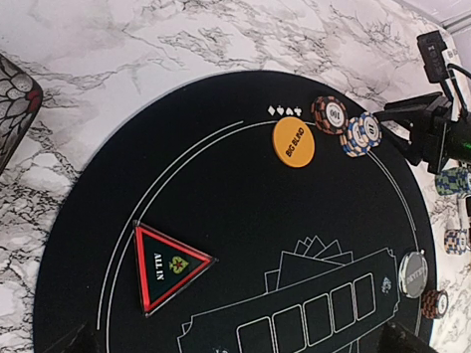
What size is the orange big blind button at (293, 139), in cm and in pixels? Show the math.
Real size ≈ 4.8 cm
Edges: (293, 117), (293, 167)
Apparent size = 167 − 117 = 50 px
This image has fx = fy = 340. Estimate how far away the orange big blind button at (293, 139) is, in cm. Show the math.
Distance = focal length × real size / apparent size = 340 × 4.8 / 50 = 32.6 cm
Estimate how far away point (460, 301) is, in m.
0.452
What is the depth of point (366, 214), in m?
0.350
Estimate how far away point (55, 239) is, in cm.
20.0
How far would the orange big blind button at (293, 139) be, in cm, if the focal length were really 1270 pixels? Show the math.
Distance = focal length × real size / apparent size = 1270 × 4.8 / 50 = 121.9 cm
